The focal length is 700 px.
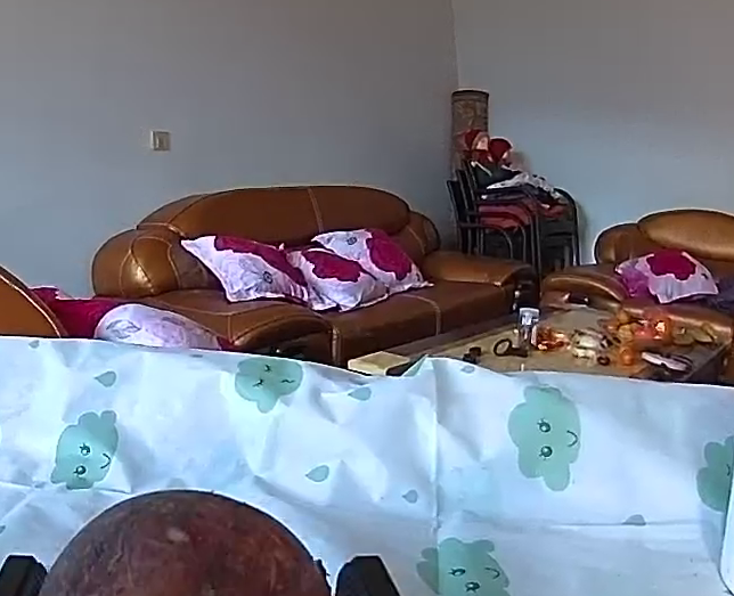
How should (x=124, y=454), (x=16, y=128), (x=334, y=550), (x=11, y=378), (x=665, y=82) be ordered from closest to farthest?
1. (x=334, y=550)
2. (x=124, y=454)
3. (x=11, y=378)
4. (x=16, y=128)
5. (x=665, y=82)

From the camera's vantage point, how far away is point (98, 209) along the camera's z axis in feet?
9.094

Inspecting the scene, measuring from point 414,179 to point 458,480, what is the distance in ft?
13.639

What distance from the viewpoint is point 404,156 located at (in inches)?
171.79

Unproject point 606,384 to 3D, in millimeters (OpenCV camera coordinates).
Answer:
(153, 49, 421)

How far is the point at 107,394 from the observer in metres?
0.430

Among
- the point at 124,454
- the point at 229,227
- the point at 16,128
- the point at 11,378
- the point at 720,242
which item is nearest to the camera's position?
the point at 124,454

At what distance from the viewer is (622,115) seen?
414.5 cm

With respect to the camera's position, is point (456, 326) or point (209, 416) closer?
point (209, 416)

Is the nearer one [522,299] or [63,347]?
[63,347]

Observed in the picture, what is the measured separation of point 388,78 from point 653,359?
9.292 ft

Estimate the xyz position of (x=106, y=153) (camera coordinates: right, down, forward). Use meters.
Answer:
(-1.070, -0.636, 2.781)

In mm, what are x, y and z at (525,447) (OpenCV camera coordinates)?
(94, 82, 392)

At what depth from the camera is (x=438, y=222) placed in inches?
184.03

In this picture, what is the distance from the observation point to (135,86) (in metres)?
2.865

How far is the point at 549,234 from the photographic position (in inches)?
164.21

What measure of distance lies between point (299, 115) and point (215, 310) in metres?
1.705

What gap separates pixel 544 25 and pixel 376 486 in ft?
15.131

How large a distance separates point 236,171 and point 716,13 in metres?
3.073

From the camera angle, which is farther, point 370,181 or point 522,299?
point 370,181

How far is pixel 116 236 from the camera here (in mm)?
2835

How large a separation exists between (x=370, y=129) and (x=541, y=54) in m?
1.378

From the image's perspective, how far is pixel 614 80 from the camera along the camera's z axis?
413.5 cm
